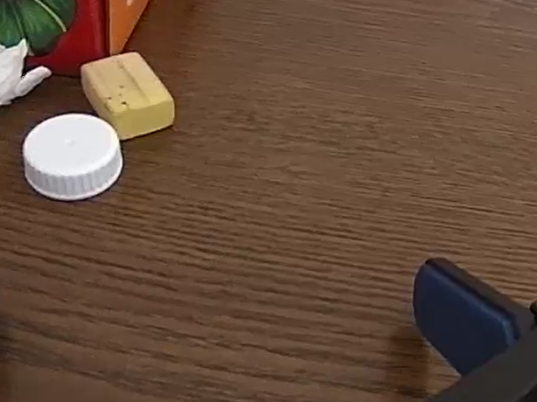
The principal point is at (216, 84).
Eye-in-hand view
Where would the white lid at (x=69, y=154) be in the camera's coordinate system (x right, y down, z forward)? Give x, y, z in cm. (-4.0, 1.3, 18.9)
